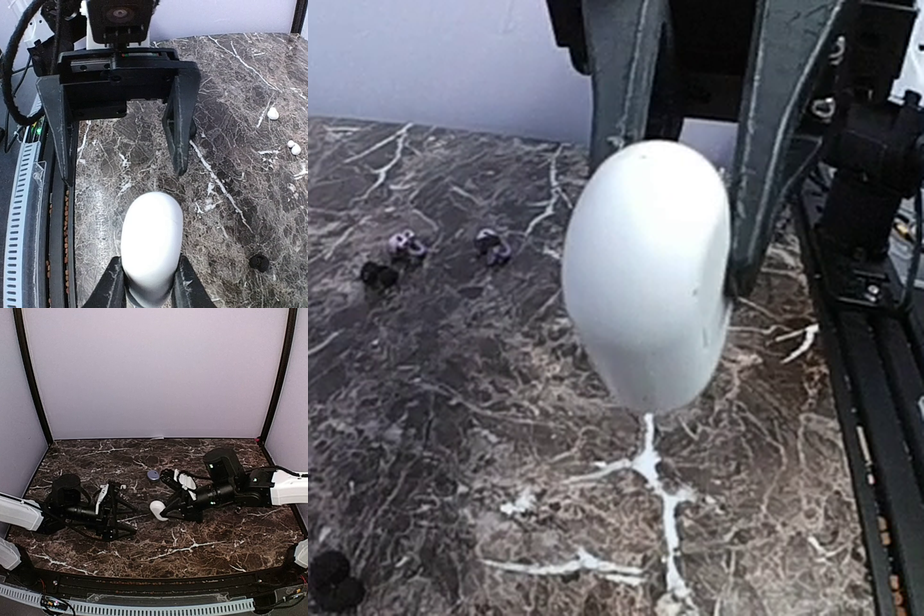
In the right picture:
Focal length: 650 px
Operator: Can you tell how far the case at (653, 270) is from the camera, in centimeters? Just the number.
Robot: 10.0
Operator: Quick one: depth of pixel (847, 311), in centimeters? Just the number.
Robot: 46.3
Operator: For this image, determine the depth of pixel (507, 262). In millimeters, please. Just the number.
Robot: 467
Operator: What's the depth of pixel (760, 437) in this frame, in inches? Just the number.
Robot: 13.8
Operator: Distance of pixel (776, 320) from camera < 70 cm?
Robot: Yes
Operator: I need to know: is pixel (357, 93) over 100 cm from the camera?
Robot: No
